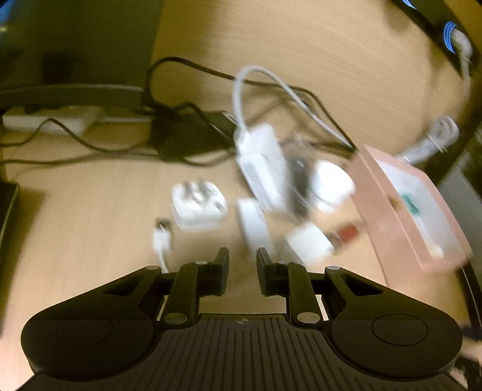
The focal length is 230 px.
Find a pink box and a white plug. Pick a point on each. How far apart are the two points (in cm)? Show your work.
Pink box: pixel (401, 217), depth ≈ 21.0 cm
White plug: pixel (199, 204), depth ≈ 18.7 cm
Offset across the image ≈ 21.9 cm
Depth offset = 21.0 − 18.7 = 2.3 cm
Total distance = √(offset across the image² + depth offset²) = √(21.9² + 2.3²) = 22.0 cm
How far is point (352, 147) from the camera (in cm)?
34.6
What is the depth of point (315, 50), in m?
0.25
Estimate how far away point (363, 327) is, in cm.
5.2
